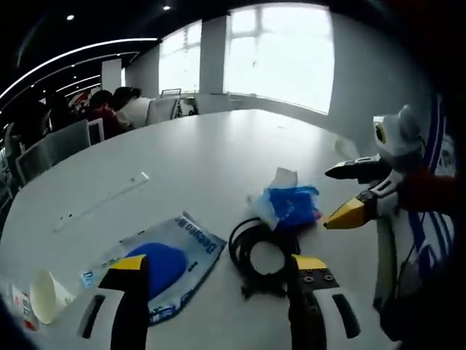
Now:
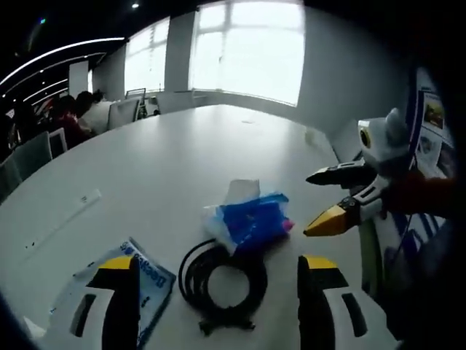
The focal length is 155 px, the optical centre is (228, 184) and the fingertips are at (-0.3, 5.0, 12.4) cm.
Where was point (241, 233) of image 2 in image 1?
[282, 212]
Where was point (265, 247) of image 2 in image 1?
[298, 230]
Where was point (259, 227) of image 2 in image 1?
[295, 211]
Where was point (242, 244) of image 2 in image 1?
[282, 221]
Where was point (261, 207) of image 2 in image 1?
[296, 195]
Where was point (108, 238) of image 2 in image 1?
[158, 211]
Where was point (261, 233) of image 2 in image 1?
[295, 217]
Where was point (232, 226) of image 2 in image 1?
[276, 205]
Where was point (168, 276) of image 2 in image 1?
[219, 243]
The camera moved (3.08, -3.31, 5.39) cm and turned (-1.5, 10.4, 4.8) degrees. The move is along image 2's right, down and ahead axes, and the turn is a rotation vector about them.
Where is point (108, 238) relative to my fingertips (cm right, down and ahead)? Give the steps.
In image 1: (158, 211)
Lens distortion: too large to triangulate
Depth ≈ 20.4 cm
Right of the camera ≈ -21.7 cm
Down from the camera ≈ 9.7 cm
From the fingertips = (right, down, depth) − fingertips = (-21.7, 9.7, 20.4) − (-0.3, 5.0, 12.4) = (-21.4, 4.7, 8.0) cm
Between the fingers? no
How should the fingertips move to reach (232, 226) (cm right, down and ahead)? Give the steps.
In image 1: (276, 205)
Lens distortion: small
Without the rotation = (276, 205) rotated by (1.5, -10.4, -4.8) degrees = (248, 197)
Disparity in y = 197 − 226 = -29 px
Pixels from centre = 197 − 184 = 13 px
Depth = (focal length × move down − pixels from centre × move ahead) ÷ disparity = (155 × (-3.31) − 13 × 5.39) ÷ (-29) = (-513.05 − 70.07) ÷ (-29) = -583.12 ÷ (-29) = 20.1 cm
Right of the camera = (x − centre x) × depth ÷ focal length = (232 − 228) × 20.1 ÷ 155 = 0.5 cm
Down from the camera = (y − centre y) × depth ÷ focal length = (226 − 184) × 20.1 ÷ 155 = 5.4 cm
From the fingertips = (right, down, depth) − fingertips = (0.5, 5.4, 20.1) − (-0.3, 5.0, 12.4) = (0.8, 0.4, 7.7) cm
Between the fingers? no
